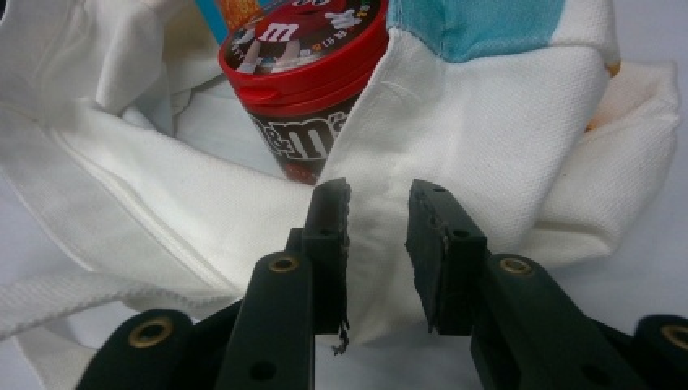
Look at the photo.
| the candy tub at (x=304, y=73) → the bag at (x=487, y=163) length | 6 centimeters. |
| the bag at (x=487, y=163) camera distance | 9 centimeters. |
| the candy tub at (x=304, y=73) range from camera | 11 centimeters. |
